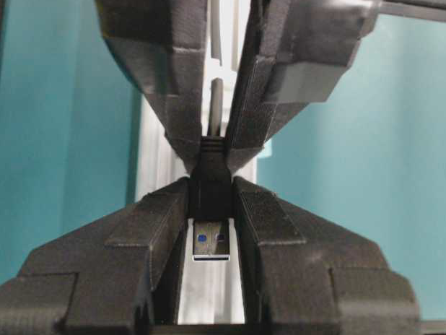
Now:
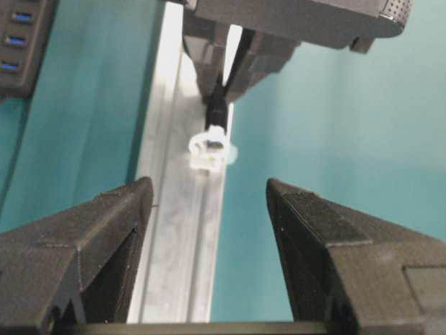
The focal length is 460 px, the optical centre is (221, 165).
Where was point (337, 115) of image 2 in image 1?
[411, 240]
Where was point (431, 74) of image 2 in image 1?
out of view
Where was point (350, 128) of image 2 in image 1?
[432, 258]
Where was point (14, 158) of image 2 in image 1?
out of view
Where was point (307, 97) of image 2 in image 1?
[365, 216]
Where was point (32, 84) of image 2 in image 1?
out of view
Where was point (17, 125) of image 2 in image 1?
out of view
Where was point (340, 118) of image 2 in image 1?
[416, 244]
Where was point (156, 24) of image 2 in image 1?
[137, 129]
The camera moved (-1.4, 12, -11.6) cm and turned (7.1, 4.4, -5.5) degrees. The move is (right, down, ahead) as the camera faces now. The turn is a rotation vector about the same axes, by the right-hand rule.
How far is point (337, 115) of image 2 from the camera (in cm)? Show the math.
Match in image 1: (411, 240)
Lens distortion: small
Without the rotation = (411, 240) rotated by (-7.1, -4.4, 5.5) degrees = (365, 313)
Parallax in y = 313 − 115 = 198 px
Pixels from centre = 313 − 165 = 148 px
Depth = (focal length × move down − pixels from centre × move ahead) / parallax = (460 × 12 − 148 × (-11.6)) / 198 = (5520 − (-1716.8)) / 198 = 7236.8 / 198 = 36.5 cm
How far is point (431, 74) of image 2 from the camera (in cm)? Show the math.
Match in image 1: out of view, so can't triangulate
Depth ≈ 38.9 cm
